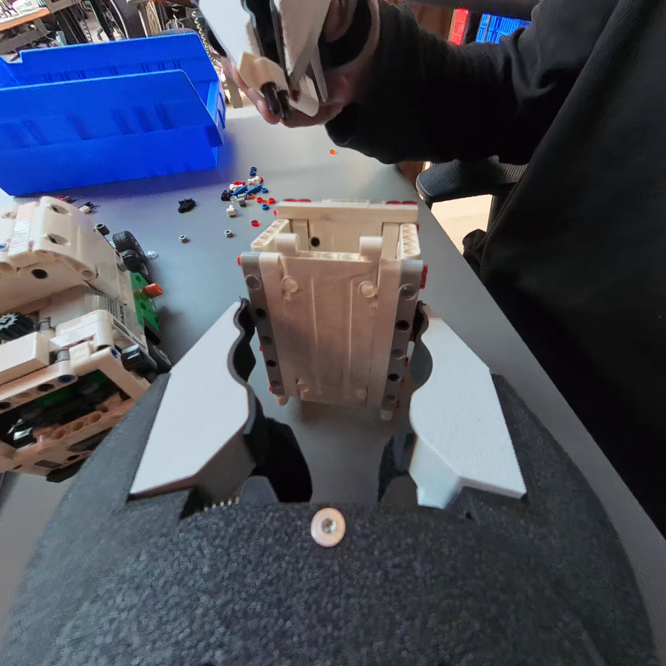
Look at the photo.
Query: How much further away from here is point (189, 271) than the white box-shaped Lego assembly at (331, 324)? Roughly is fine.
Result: 14 centimeters
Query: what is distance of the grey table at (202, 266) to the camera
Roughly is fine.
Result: 27 centimeters
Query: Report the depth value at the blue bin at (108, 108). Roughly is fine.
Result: 31 centimeters
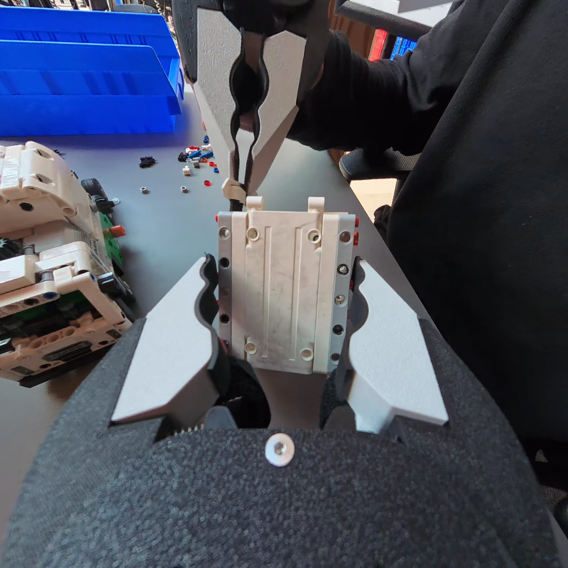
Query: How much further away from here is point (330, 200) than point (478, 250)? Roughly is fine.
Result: 7 centimeters
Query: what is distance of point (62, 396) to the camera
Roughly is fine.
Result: 16 centimeters
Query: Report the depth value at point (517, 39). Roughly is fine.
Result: 19 centimeters
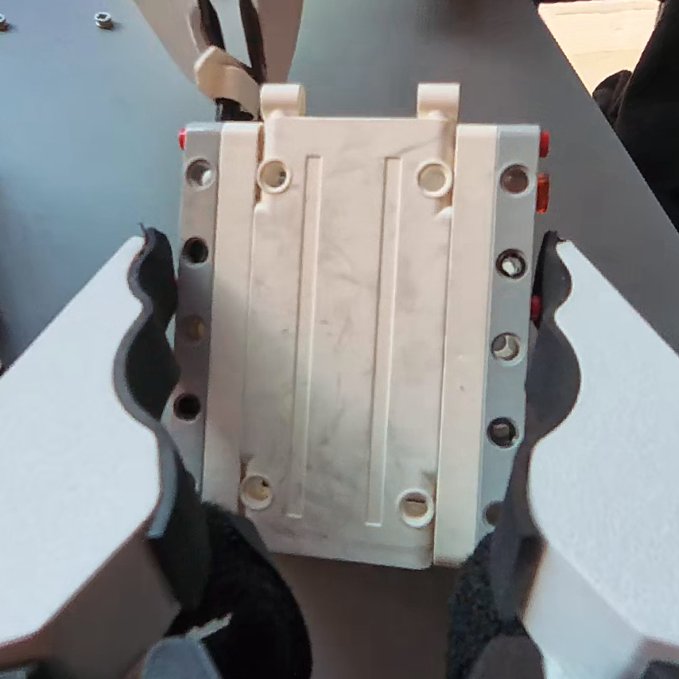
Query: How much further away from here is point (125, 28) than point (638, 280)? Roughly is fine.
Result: 7 centimeters
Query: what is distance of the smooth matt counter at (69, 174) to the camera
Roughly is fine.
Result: 25 centimeters
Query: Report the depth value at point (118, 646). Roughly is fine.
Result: 7 centimeters
